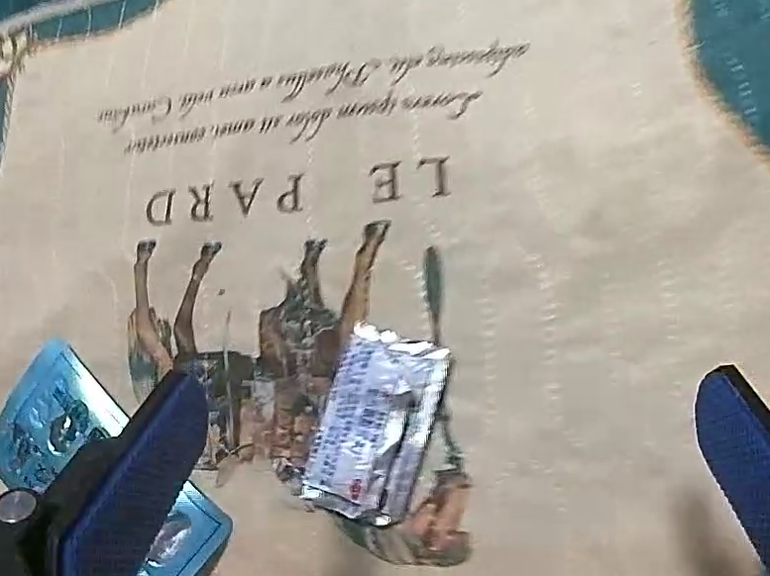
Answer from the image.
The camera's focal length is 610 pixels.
For a person standing where the camera is and facing the same way, which hand, right or left, is nearer to the blister pack? Left.
Would someone who claims the blister pack lies left of the image centre be mistaken? No.
